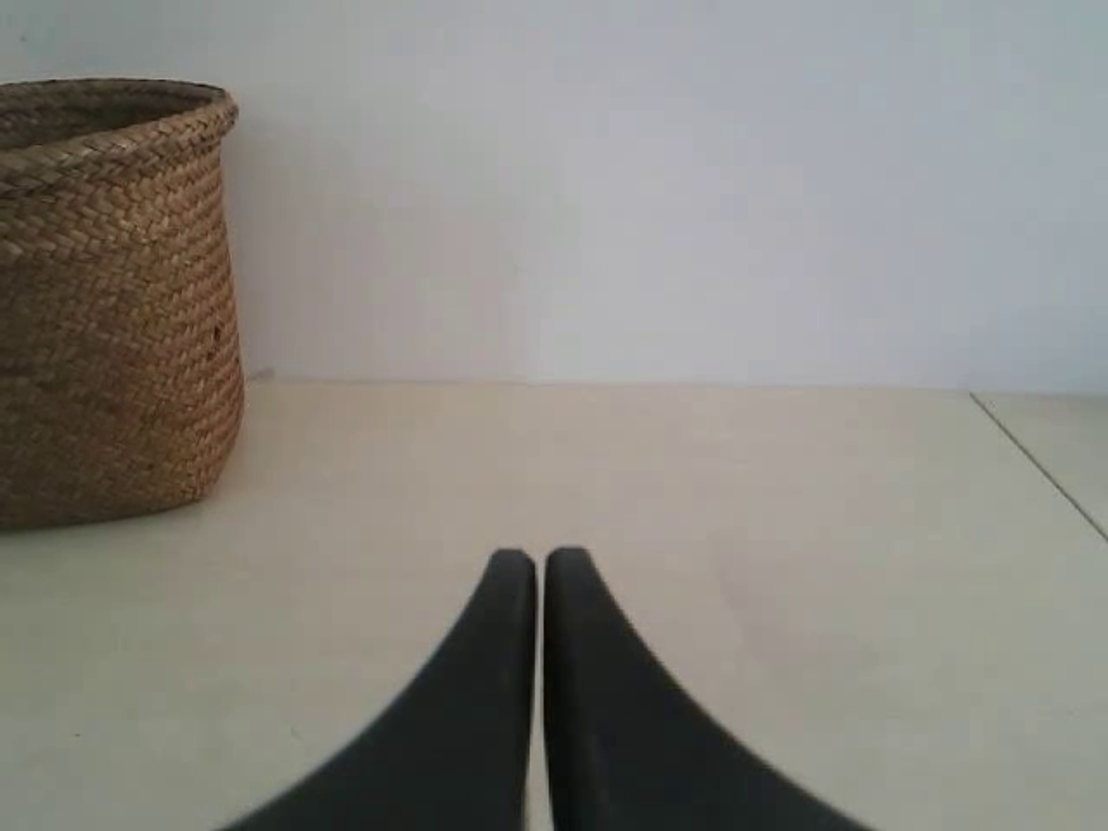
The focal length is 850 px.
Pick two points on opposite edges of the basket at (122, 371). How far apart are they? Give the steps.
True size ≈ 29.9 cm
Opposite edges: (121, 80), (121, 516)
Apparent size = 516 − 80 = 436 px
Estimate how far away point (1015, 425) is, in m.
0.661
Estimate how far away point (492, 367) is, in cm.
70.8
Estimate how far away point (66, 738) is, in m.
0.394
